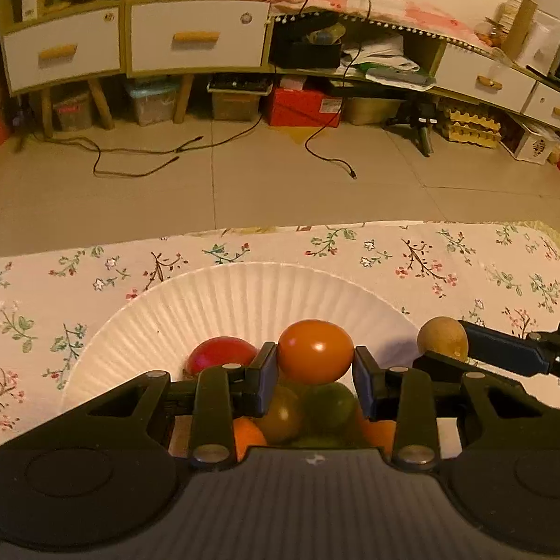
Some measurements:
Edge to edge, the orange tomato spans 3 cm.
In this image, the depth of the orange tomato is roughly 14 cm.
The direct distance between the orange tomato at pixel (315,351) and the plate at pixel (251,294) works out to 7 cm.
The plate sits 19 cm from the camera.
